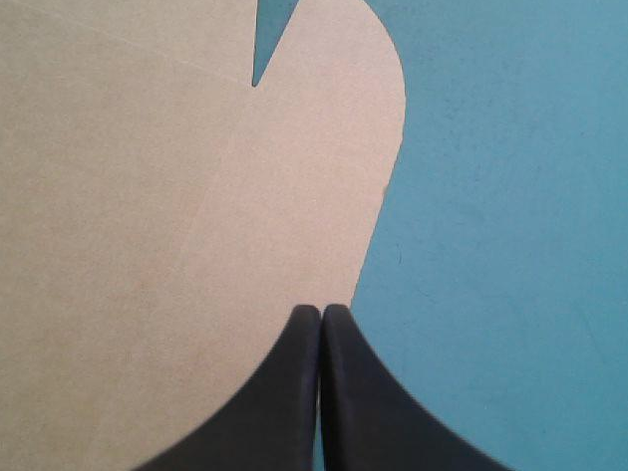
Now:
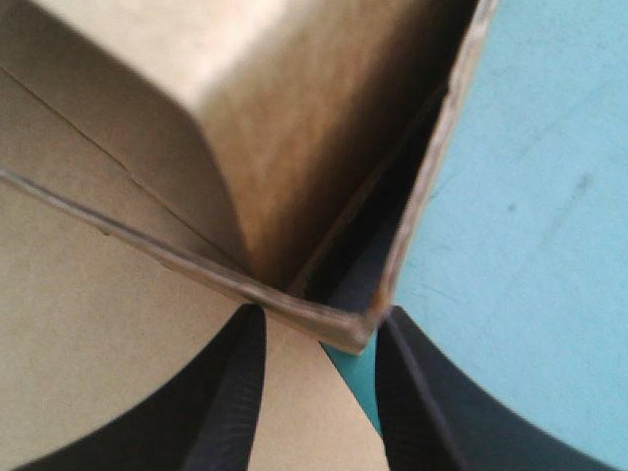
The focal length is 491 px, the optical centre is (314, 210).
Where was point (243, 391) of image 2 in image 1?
on the gripper
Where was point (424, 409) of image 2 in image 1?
on the gripper
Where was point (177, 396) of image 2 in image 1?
on the gripper
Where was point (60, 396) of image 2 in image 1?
[33, 351]
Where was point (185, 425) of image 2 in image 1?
on the gripper
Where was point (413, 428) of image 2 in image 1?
on the gripper
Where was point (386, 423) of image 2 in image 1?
on the gripper
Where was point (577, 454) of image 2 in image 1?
on the gripper
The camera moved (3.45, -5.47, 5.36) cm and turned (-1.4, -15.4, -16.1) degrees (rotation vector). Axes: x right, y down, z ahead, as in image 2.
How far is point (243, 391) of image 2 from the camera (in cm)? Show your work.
Same point in image 1: it moves with the camera, so can't triangulate
Depth by eye ≈ 9.4 cm
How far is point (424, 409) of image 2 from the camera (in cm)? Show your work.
Same point in image 1: it moves with the camera, so can't triangulate
Depth by eye ≈ 7.6 cm
